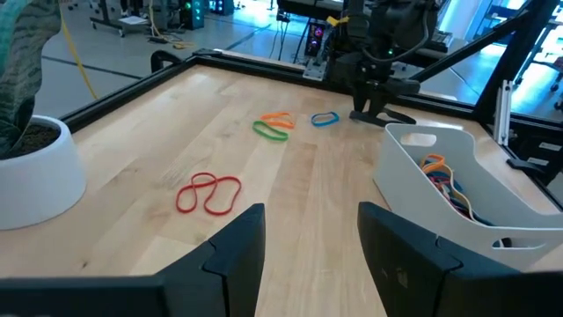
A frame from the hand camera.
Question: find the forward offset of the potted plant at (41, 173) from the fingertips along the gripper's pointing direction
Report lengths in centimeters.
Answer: 13.9 cm.

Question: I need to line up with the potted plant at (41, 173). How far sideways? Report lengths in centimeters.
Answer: Left 23.0 cm.

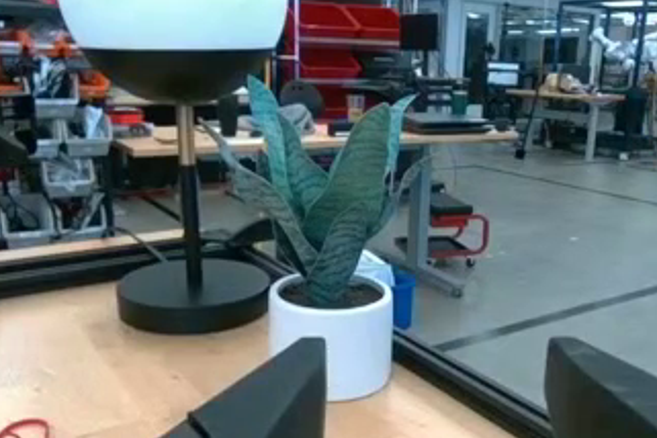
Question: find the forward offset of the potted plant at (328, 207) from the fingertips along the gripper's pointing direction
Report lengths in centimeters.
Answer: 35.1 cm.

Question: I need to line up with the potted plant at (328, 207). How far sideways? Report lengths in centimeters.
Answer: Left 4.0 cm.

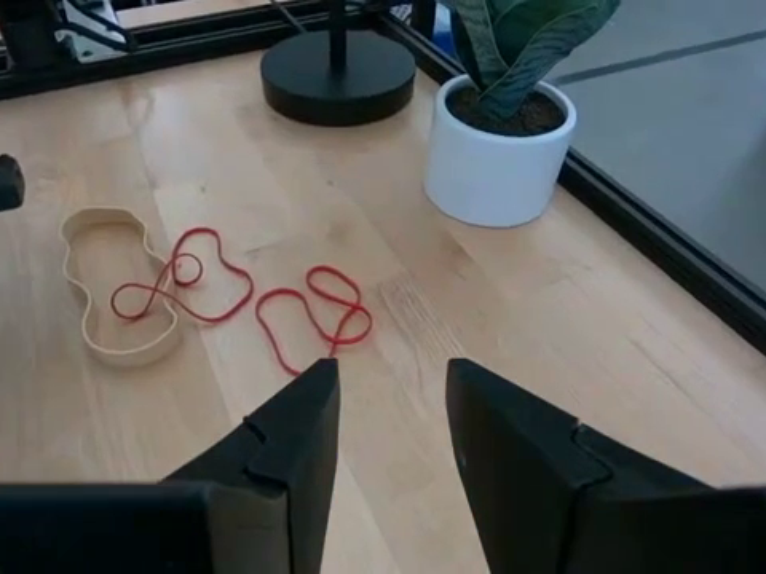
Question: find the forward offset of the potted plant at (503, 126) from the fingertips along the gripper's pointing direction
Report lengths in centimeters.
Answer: 27.5 cm.

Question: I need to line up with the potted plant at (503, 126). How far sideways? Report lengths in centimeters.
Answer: Right 10.1 cm.

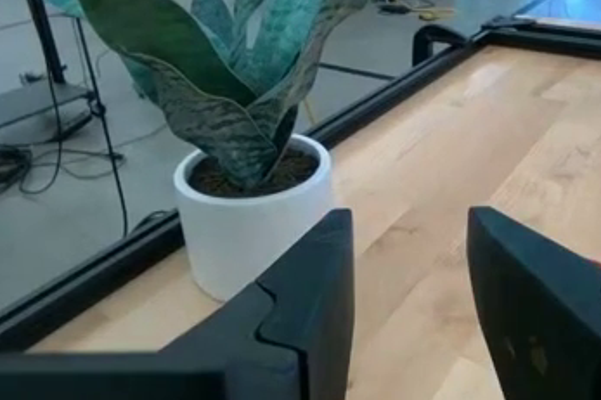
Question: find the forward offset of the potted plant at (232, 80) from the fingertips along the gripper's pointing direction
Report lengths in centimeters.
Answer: 18.3 cm.

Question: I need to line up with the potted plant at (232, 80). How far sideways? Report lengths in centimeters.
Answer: Left 7.3 cm.

